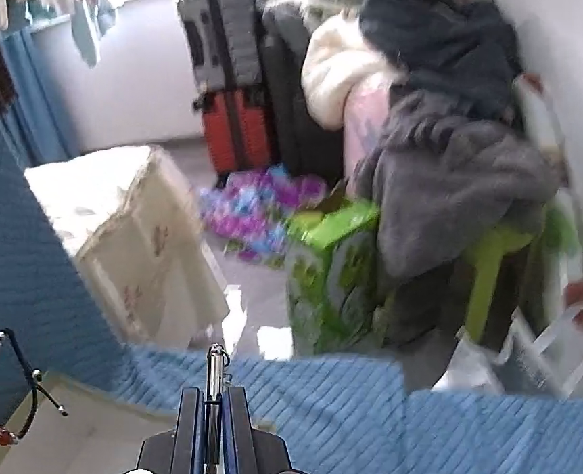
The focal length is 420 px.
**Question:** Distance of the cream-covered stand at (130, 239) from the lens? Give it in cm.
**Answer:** That's 61.3 centimetres.

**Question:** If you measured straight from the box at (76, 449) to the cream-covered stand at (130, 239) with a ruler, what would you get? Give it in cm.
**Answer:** Just about 34.0 centimetres.

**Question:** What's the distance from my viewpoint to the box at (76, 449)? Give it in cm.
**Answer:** Somewhere near 36.1 centimetres.

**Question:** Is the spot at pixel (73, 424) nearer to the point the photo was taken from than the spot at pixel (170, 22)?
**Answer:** Yes.

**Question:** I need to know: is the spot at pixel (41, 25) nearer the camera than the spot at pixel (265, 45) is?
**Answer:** No.

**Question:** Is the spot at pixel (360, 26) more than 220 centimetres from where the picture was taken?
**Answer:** No.

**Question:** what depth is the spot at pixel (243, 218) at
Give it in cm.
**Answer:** Looks like 136.9 centimetres.

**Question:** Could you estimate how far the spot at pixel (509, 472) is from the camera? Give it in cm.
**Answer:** Somewhere near 31.9 centimetres.

